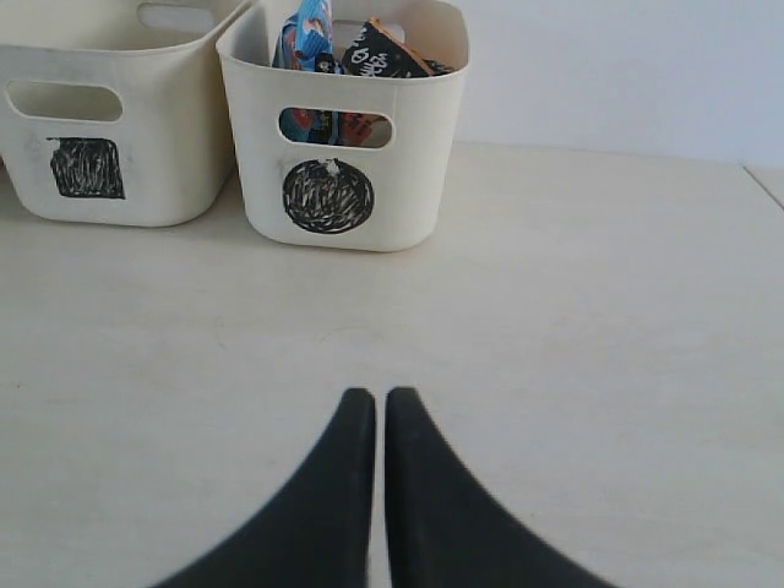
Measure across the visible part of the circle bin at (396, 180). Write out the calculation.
Actual size ≈ 15.7 cm
Opposite edges: (233, 125), (455, 125)
Size in pixels = 455 − 233 = 222 px
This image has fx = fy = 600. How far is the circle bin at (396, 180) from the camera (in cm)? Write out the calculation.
Distance = focal length × actual size ÷ size in pixels = 600 × 15.7 ÷ 222 = 42.4 cm
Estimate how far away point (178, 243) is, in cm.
47.4
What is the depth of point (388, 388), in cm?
36.2
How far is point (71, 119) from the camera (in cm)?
43.4
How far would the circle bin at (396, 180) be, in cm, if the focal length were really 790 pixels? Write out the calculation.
Distance = focal length × actual size ÷ size in pixels = 790 × 15.7 ÷ 222 = 55.9 cm
